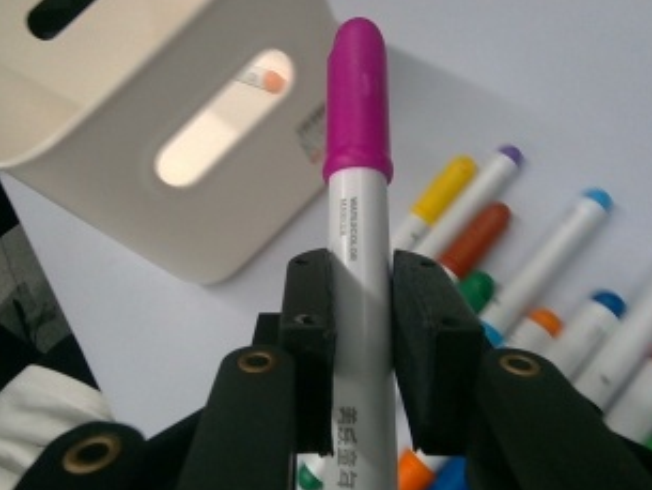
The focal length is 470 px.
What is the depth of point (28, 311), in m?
1.436
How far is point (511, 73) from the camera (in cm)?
29.3
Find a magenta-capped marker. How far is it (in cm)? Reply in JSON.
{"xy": [355, 63], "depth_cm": 13.6}
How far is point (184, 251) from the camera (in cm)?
26.0
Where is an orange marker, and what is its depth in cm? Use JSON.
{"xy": [486, 227], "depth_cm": 24.0}
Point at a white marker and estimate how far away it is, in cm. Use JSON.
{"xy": [588, 212], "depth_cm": 22.4}
